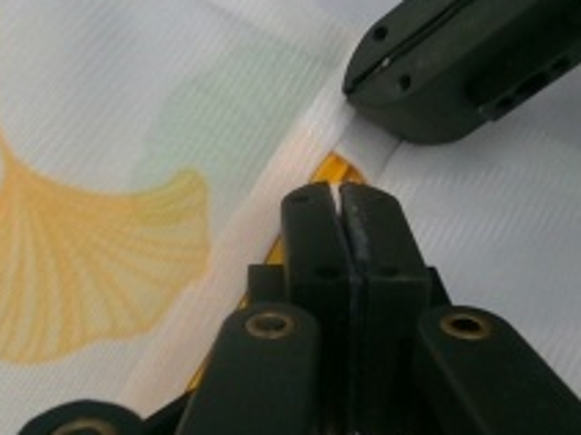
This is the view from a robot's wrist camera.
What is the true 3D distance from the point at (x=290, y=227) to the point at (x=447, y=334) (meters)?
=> 0.028 meters
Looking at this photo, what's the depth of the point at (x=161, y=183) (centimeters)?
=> 10.8 centimeters
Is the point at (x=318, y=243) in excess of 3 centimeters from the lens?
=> Yep
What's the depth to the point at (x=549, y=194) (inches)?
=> 5.0 inches
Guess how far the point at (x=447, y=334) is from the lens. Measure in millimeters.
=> 60 millimeters
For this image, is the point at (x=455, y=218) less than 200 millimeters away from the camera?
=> Yep
